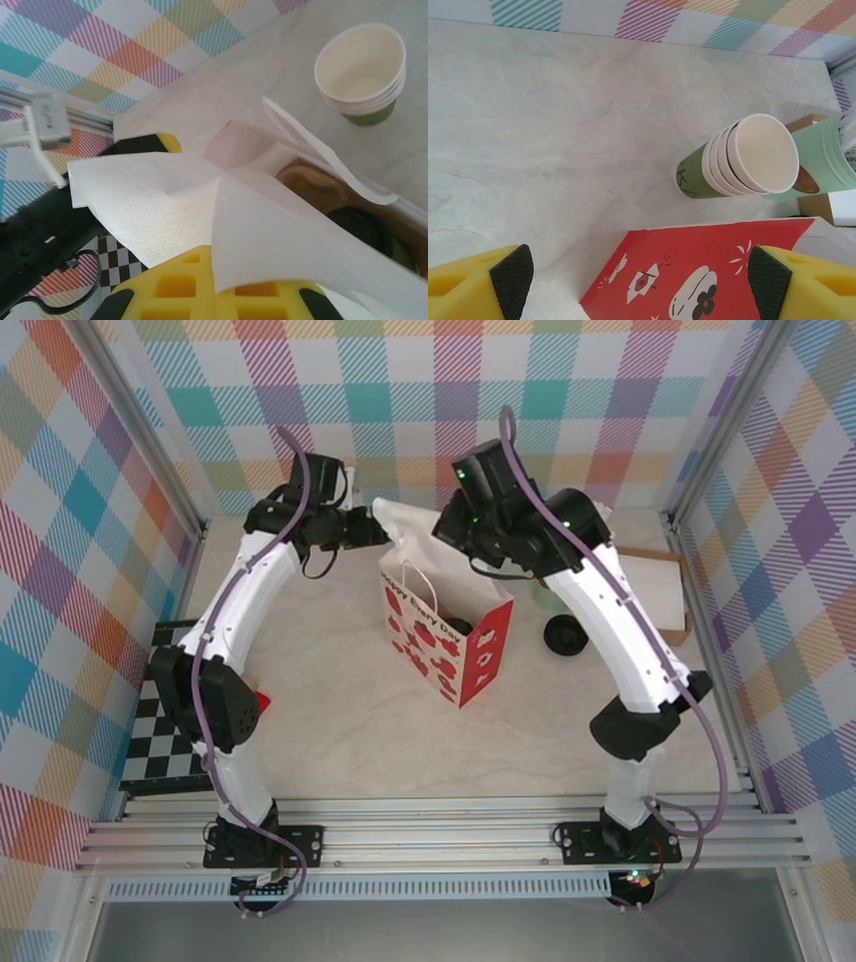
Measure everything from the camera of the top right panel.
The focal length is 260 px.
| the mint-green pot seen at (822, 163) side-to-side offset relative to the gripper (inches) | right 9.7 |
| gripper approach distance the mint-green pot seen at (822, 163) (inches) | 9.5 |
